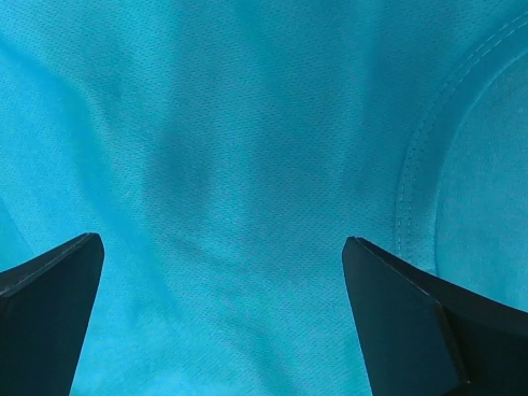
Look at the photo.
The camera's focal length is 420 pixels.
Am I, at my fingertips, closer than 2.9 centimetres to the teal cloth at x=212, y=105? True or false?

False.

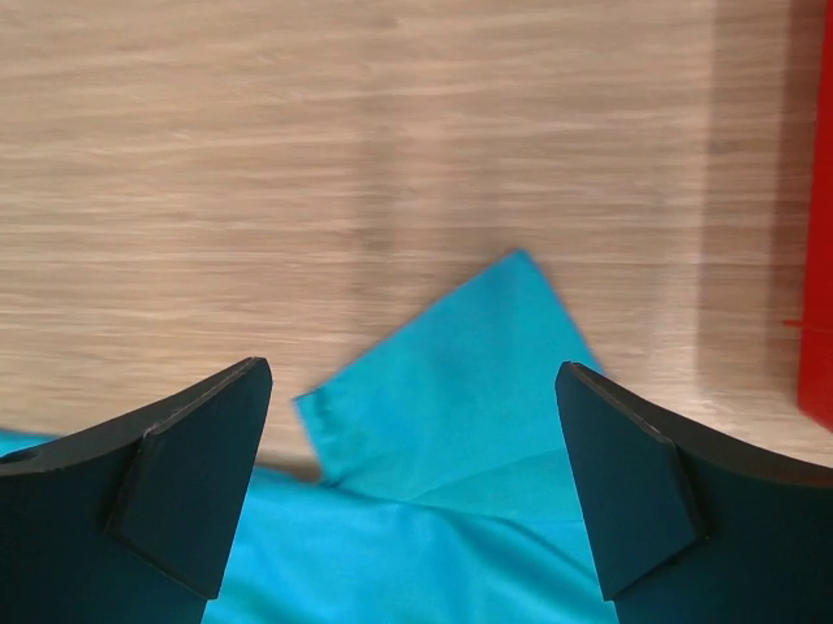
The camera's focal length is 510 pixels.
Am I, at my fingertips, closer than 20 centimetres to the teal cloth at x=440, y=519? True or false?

True.

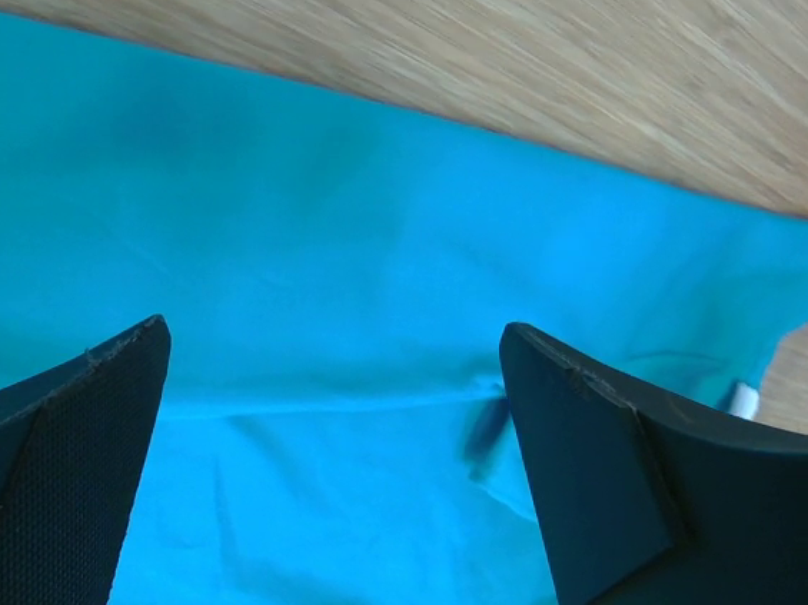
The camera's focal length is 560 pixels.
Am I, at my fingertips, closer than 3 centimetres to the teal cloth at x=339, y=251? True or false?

False.

